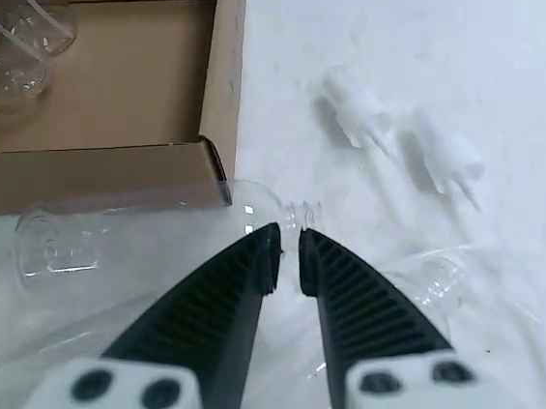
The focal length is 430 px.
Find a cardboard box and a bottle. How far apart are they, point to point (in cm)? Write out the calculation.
Cardboard box: pixel (138, 111), depth ≈ 24.2 cm
Bottle: pixel (101, 249), depth ≈ 20.1 cm
Gap across the image ≈ 7.0 cm
Depth gap = 24.2 - 20.1 = 4.1 cm
Straight-line distance = √(gap across the image² + depth gap²) = √(7.0² + 4.1²) = 8.1 cm
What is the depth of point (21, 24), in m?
0.261
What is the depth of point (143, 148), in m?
0.162
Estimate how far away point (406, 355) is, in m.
0.081
